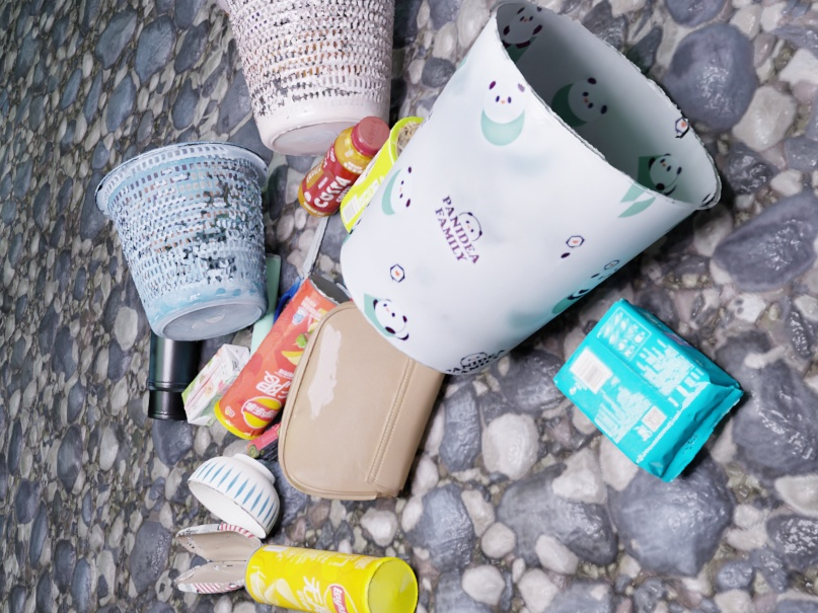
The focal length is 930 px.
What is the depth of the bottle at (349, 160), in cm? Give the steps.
Opposite edges: (375, 116), (307, 212)
True span parallel to the image plane ≈ 13.6 cm
Span in pixels = √((375 - 307)² + (212 - 116)²) = 118 px
Distance from the camera = focal length × true span / span in pixels = 930 × 13.6 / 118 = 107.2 cm
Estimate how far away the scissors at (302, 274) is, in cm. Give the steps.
Opposite edges: (329, 217), (276, 319)
True span parallel to the image plane ≈ 14.8 cm
Span in pixels = √((329 - 276)² + (319 - 217)²) = 115 px
Distance from the camera = focal length × true span / span in pixels = 930 × 14.8 / 115 = 119.7 cm
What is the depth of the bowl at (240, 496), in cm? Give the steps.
Opposite edges: (200, 464), (277, 521)
True span parallel to the image plane ≈ 11.6 cm
Span in pixels = √((277 - 200)² + (521 - 464)²) = 96 px
Distance from the camera = focal length × true span / span in pixels = 930 × 11.6 / 96 = 112.4 cm
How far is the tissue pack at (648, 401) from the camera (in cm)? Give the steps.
Opposite edges: (583, 339), (709, 439)
True span parallel to the image plane ≈ 12.9 cm
Span in pixels = √((709 - 583)² + (439 - 339)²) = 161 px
Distance from the camera = focal length × true span / span in pixels = 930 × 12.9 / 161 = 74.5 cm
